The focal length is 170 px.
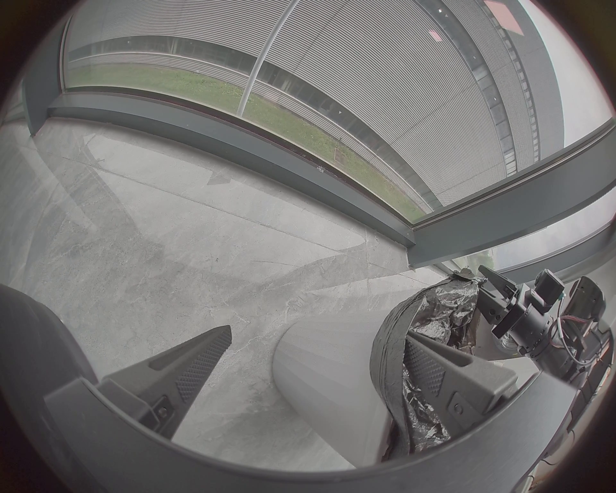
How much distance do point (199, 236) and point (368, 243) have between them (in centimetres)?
42.6

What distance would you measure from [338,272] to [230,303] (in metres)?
0.244

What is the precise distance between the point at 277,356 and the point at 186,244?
0.758 feet

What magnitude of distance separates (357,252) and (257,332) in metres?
0.316

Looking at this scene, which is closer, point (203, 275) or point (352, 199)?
point (203, 275)

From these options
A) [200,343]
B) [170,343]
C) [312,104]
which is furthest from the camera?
[312,104]

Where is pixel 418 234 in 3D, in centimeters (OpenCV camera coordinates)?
(42.9, -4.8, 57.1)

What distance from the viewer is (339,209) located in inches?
16.94

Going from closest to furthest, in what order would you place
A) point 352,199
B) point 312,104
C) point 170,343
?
point 170,343 → point 312,104 → point 352,199

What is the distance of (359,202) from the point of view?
0.435 m

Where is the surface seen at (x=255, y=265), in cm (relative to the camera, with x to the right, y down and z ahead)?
(-9.2, 3.2, 28.6)

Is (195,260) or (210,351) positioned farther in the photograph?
(195,260)

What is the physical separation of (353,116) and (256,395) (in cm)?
55.6

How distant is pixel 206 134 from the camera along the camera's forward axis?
0.243m

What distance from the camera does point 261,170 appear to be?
12.77 inches

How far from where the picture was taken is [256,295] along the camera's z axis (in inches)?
10.74

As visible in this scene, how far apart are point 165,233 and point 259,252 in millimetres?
162

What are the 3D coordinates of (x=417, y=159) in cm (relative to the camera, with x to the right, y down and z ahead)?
(28.4, -22.7, 35.1)

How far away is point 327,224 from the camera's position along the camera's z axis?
40.6 centimetres

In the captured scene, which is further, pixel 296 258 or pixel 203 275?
pixel 296 258

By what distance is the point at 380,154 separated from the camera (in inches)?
14.03

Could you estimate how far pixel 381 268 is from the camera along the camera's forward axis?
48.2 cm

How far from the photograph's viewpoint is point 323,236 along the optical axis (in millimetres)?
389
